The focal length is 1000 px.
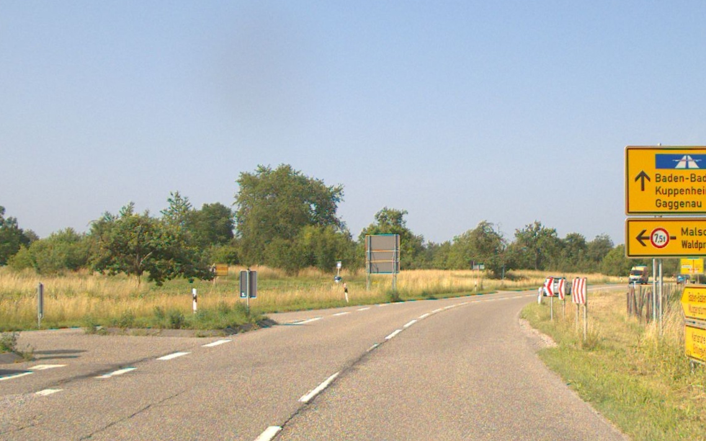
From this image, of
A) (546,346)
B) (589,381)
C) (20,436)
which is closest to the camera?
(20,436)

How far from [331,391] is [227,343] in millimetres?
9208

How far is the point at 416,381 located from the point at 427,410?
3310mm

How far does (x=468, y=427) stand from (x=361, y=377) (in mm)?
5293

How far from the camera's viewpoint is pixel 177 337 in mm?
23935

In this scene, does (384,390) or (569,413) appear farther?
(384,390)

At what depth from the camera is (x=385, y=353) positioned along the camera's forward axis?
20.2 m

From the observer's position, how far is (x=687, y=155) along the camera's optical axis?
17.9m

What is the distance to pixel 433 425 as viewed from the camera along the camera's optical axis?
10.4m

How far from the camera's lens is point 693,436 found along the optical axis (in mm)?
8745

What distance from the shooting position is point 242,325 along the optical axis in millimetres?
26099

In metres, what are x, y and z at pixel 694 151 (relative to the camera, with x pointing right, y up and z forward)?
(6.27, 1.23, 18.07)

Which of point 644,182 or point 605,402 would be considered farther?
point 644,182

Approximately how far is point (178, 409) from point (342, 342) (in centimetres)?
1202

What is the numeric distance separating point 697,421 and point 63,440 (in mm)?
6288

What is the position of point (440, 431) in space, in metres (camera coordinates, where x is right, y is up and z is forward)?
(0.88, -2.02, 9.96)

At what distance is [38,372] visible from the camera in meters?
16.1

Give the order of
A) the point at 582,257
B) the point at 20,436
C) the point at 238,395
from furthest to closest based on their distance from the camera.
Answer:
the point at 582,257 > the point at 238,395 > the point at 20,436

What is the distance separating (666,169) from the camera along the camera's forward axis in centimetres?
1792

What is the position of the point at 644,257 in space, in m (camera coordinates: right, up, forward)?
(5.29, -0.64, 17.87)

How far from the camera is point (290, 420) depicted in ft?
35.0

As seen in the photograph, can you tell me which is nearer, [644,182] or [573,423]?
[573,423]

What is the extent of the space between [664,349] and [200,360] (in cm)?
820
